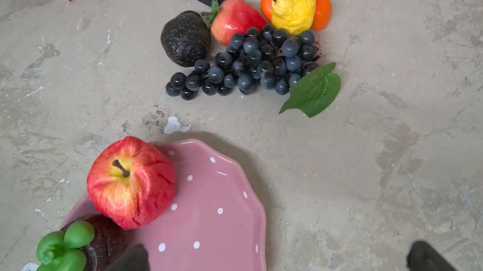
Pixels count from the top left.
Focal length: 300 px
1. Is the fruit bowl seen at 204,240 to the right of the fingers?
no
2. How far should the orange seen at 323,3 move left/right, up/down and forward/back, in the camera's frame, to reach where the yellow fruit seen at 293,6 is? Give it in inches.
left: 1.6 in, down: 0.6 in, back: 1.6 in
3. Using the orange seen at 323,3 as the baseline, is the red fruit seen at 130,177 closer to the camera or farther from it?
closer
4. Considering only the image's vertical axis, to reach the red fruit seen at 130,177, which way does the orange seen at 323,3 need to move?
down
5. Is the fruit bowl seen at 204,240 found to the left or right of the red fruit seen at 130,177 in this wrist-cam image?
right
